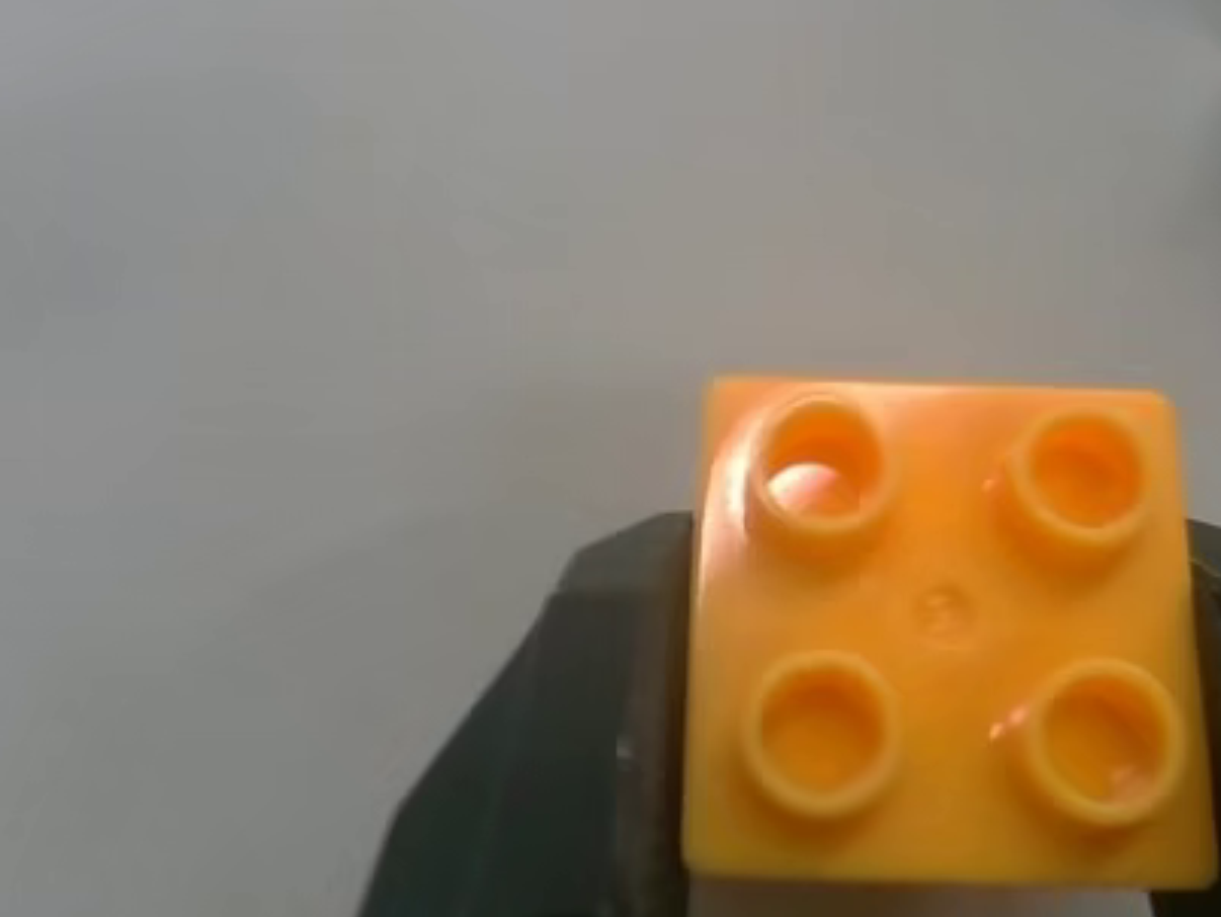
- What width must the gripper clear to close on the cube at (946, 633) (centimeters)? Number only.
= 3.3
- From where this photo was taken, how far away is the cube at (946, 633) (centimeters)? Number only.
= 7.9
